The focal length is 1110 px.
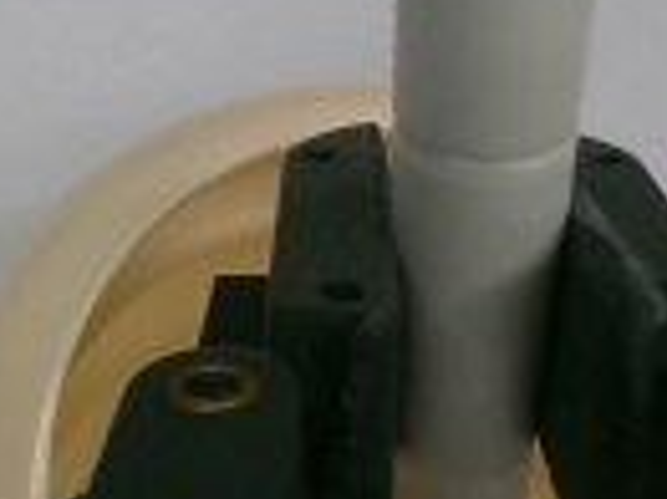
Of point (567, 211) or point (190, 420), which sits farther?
point (567, 211)

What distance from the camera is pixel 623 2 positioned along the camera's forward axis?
0.274 m

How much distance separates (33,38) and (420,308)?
0.161 metres

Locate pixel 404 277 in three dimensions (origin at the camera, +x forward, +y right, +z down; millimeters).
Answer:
(97, 6, 2)

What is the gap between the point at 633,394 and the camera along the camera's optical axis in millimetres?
81

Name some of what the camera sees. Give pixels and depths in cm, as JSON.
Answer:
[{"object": "cup", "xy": [63, 343], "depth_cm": 10.8}]

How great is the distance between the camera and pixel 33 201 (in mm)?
217

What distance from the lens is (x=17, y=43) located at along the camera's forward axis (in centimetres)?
23.1

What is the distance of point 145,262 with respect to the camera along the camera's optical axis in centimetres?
11.4

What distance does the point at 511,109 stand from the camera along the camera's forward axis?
88 mm

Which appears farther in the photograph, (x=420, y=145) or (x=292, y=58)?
(x=292, y=58)

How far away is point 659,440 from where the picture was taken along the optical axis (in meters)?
0.081

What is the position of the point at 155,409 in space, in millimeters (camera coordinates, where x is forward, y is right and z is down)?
(73, -12, 10)

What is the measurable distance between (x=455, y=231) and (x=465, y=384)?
1.5 cm

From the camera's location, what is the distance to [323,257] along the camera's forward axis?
0.089m

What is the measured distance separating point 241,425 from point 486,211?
0.031 metres

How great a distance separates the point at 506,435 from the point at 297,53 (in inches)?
6.25
